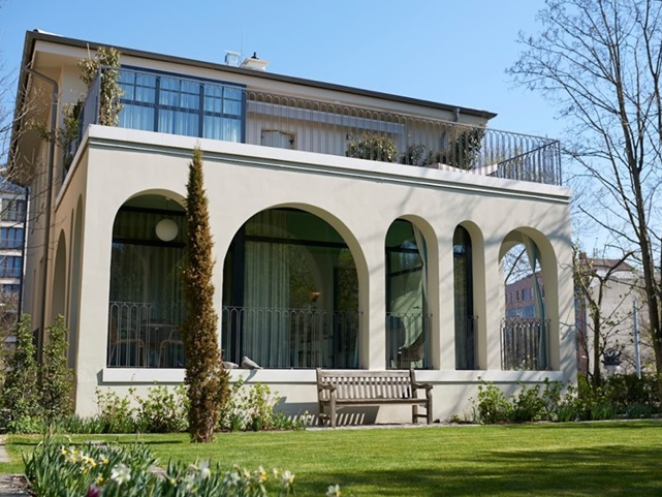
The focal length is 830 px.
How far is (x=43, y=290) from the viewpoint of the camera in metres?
17.8

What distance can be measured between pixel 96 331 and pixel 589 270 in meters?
18.6

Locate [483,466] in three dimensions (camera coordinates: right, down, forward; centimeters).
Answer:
(143, 203, 775)

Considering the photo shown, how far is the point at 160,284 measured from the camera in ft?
49.6

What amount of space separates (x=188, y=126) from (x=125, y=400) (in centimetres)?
524

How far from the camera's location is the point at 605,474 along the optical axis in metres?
7.20

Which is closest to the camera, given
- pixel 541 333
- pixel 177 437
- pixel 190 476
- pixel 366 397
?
pixel 190 476

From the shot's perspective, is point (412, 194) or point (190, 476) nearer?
point (190, 476)

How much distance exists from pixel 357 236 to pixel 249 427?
3824 mm

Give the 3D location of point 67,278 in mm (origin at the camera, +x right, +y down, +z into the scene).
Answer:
(-4476, 509, 14172)

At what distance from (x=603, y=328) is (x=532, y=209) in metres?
7.89

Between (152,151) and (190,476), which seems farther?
(152,151)

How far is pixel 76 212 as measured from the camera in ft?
44.9

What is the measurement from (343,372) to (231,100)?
536 centimetres

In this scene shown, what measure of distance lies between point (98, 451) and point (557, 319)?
1200cm

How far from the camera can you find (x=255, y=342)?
14.4m

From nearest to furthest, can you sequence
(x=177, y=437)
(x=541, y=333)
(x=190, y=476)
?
1. (x=190, y=476)
2. (x=177, y=437)
3. (x=541, y=333)

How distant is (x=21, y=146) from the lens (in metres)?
24.1

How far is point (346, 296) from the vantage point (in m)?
16.4

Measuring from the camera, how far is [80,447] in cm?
695

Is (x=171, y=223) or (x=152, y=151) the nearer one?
(x=152, y=151)

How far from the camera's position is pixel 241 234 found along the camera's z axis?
46.9 feet

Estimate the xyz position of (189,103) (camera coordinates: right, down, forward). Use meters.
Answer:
(-2.50, -2.56, 14.73)
